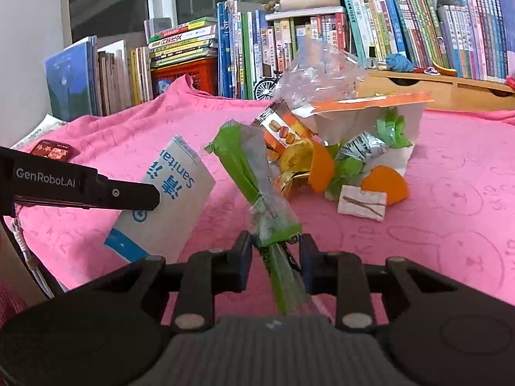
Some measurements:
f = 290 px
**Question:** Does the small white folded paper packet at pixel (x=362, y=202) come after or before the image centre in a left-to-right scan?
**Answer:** after

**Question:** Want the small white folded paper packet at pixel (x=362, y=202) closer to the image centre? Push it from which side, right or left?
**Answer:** right

